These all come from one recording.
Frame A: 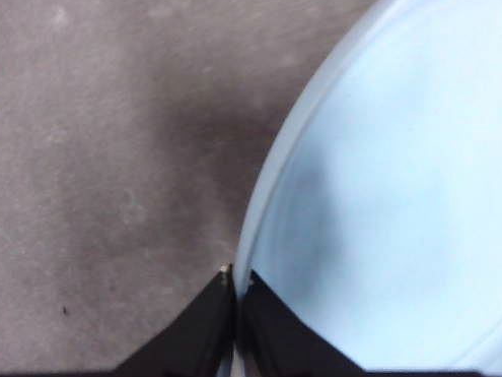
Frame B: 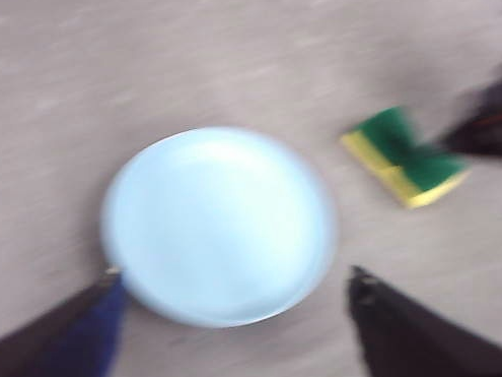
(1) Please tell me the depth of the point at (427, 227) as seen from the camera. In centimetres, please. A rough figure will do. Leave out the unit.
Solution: 47
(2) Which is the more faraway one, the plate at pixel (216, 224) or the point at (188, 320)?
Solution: plate at pixel (216, 224)
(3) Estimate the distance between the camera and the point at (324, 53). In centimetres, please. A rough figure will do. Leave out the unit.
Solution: 59
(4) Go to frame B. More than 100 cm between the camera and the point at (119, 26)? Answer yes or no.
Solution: no
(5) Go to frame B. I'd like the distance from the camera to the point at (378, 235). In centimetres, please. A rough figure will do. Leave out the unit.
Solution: 46
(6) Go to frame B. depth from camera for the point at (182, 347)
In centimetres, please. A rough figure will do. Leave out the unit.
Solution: 38
